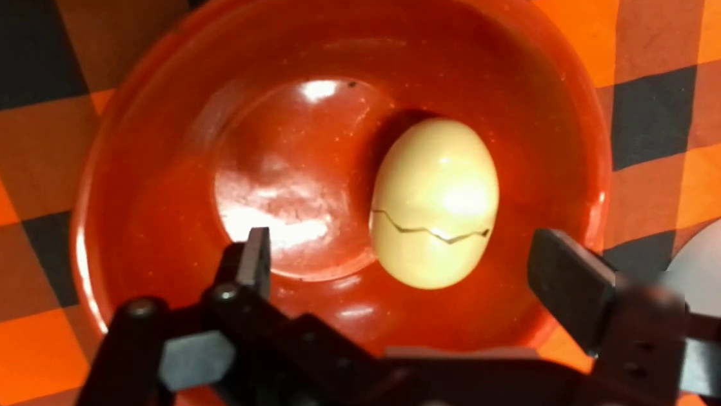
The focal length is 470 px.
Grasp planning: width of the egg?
4.4 cm
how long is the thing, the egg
6.2 cm
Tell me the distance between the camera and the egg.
16.0 cm
